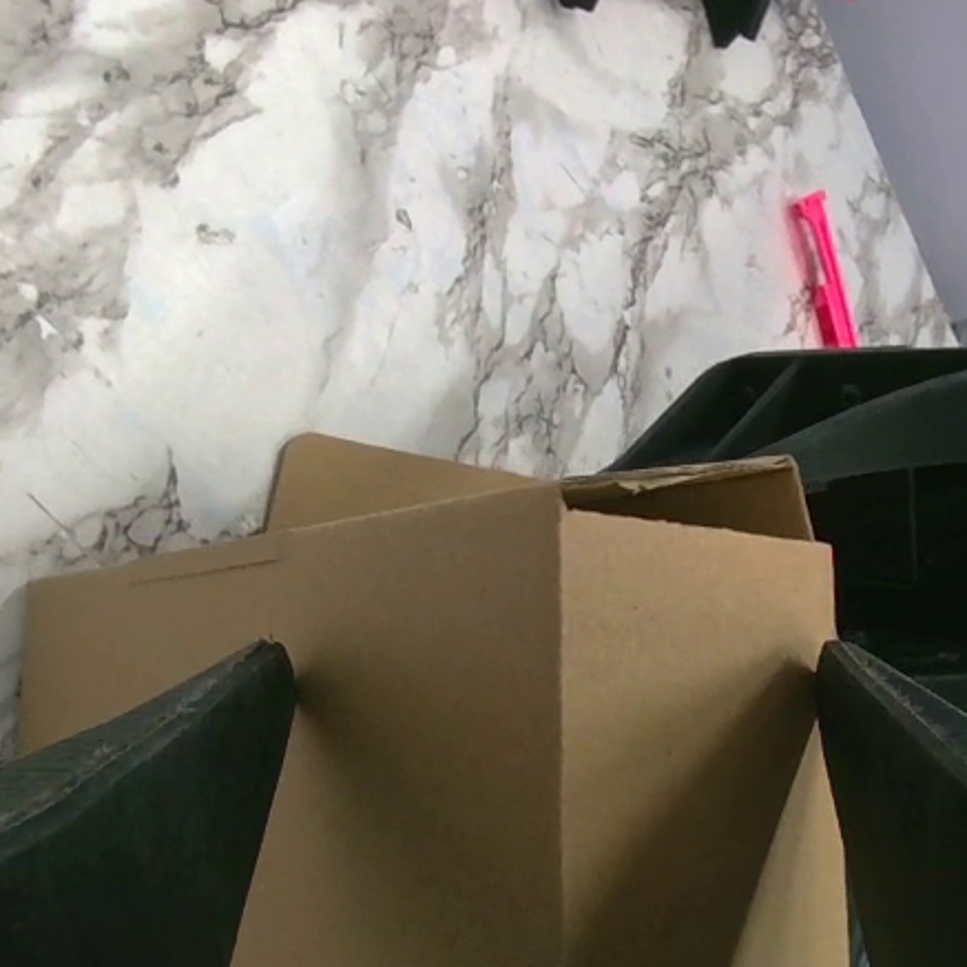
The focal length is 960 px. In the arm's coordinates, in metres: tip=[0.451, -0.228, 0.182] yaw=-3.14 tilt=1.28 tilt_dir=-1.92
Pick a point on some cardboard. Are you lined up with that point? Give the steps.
Cardboard: at (545, 890)
Where the gripper would land, going straight down: (551, 663)
Gap right in the picture: about -0.020 m
Gap up in the picture: about -0.031 m
Picture right, in the arm's axes = (cos(yaw), sin(yaw)) = (cos(-3.14), sin(-3.14)) = (-1.000, -0.002)
Picture up, in the arm's axes = (-sin(yaw), cos(yaw)) = (0.002, -1.000)
Move = gap right * picture right + gap up * picture up = -0.020 * (-1.000, -0.002) + (-0.031) * (0.002, -1.000) = (0.020, 0.031) m
Target = tip + move = (0.451, -0.228) + (0.020, 0.031) = (0.471, -0.197) m
Distance to move = sqrt(0.020^2 + 0.031^2) = 0.037 m
Lined up (within 0.02 m)? 0.037 >= 0.02, so no
